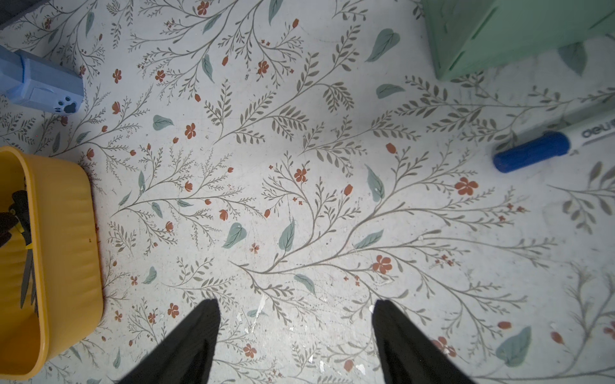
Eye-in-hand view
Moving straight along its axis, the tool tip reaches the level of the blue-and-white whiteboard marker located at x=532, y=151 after 8.8 centimeters.
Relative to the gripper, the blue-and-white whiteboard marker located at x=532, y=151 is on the right.
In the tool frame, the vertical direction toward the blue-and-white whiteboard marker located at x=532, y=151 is up.
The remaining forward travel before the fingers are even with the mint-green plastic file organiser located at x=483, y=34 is 9.1 centimeters.
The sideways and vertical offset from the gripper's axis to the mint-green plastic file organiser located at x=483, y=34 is 11.0 centimeters to the right and 10.7 centimeters up.
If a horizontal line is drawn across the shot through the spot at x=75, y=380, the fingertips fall above it.
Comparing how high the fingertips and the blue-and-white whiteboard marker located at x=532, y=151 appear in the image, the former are lower.
